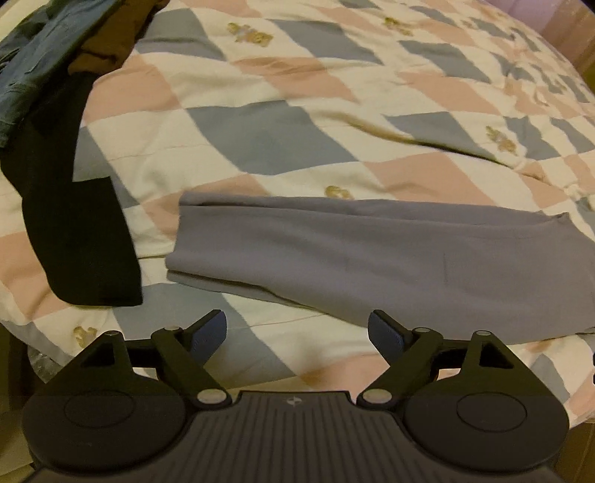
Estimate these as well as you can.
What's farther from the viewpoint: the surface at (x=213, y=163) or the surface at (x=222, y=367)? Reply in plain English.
That's the surface at (x=213, y=163).
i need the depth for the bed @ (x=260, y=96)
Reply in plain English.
Its depth is about 34 centimetres.
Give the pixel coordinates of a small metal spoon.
There isn't a small metal spoon in this view.
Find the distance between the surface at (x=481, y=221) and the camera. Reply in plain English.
It's about 31 centimetres away.
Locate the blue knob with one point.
I can't find the blue knob in this picture.
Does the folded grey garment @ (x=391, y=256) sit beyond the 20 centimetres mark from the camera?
yes
